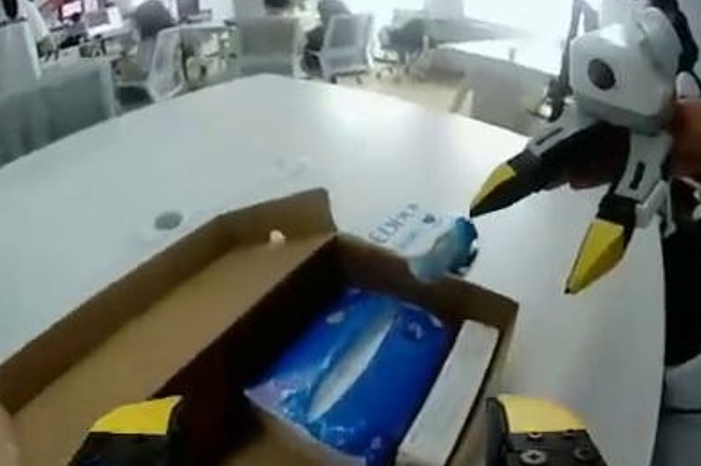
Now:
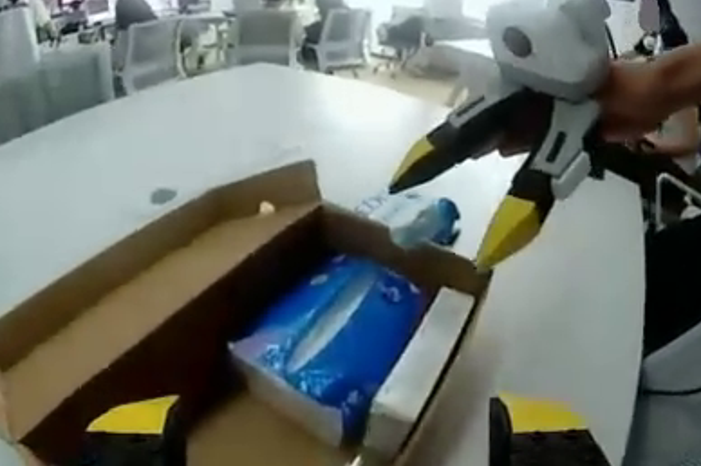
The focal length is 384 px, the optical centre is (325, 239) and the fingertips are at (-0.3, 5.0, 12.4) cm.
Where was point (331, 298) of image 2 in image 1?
[350, 339]
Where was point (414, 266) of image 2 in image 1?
[436, 300]
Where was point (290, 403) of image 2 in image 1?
[310, 449]
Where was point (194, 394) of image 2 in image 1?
[208, 442]
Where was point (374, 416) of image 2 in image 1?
[400, 464]
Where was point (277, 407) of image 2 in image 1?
[296, 451]
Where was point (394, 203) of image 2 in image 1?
[411, 228]
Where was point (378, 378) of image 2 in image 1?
[403, 423]
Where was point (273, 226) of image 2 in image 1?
[287, 262]
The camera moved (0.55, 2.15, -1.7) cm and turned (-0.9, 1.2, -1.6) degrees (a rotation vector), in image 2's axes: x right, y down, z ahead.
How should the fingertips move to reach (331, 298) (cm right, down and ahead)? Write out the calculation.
Match in image 1: (350, 339)
Lens distortion: small
Corrected for the turn = (350, 339) rotated by (0.9, -1.2, 1.6) degrees = (339, 333)
Parallax in y = 333 - 298 = 35 px
Pixels from centre = 333 - 239 = 94 px
Depth = (focal length * move down - pixels from centre * move ahead) / parallax = (384 * 2.15 - 94 * (-1.7)) / 35 = (825.6 - (-159.8)) / 35 = 985.4 / 35 = 28.2 cm
Right of the camera = (x - centre x) * depth / focal length = (331 - 325) * 28.2 / 384 = 0.4 cm
Down from the camera = (y - centre y) * depth / focal length = (298 - 239) * 28.2 / 384 = 4.3 cm
From the fingertips = (right, down, depth) - fingertips = (0.4, 4.3, 28.2) - (-0.3, 5.0, 12.4) = (0.7, -0.7, 15.8) cm
Between the fingers? no
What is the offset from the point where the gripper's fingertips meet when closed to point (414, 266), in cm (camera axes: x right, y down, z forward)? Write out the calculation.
Match in image 1: (436, 300)
Lens distortion: too large to triangulate
Depth ≈ 29.4 cm
Right of the camera = (x - centre x) * depth / focal length = (414 - 325) * 29.4 / 384 = 6.8 cm
Down from the camera = (y - centre y) * depth / focal length = (266 - 239) * 29.4 / 384 = 2.1 cm
From the fingertips = (right, down, depth) - fingertips = (6.8, 2.1, 29.4) - (-0.3, 5.0, 12.4) = (7.1, -2.9, 17.0) cm
Between the fingers? no
